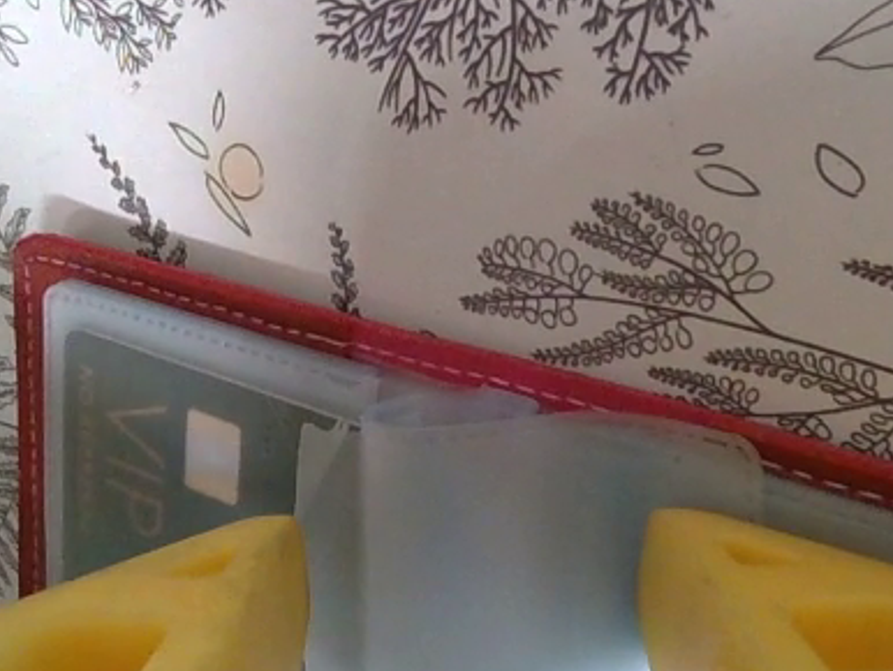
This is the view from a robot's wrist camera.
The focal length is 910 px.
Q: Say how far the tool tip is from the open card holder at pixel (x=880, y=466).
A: 4.0cm
